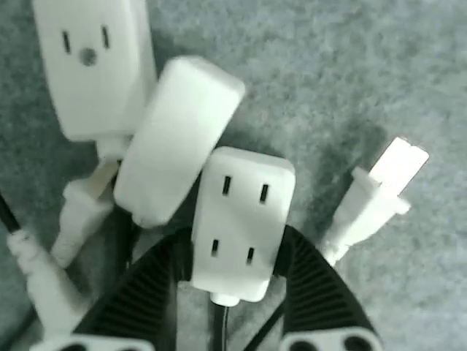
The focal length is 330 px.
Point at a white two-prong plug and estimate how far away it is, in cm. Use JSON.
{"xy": [372, 200], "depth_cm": 10.8}
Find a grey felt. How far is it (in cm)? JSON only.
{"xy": [344, 76], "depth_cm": 11.2}
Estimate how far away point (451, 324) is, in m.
0.127
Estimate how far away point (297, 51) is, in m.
0.111
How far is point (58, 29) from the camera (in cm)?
9.4
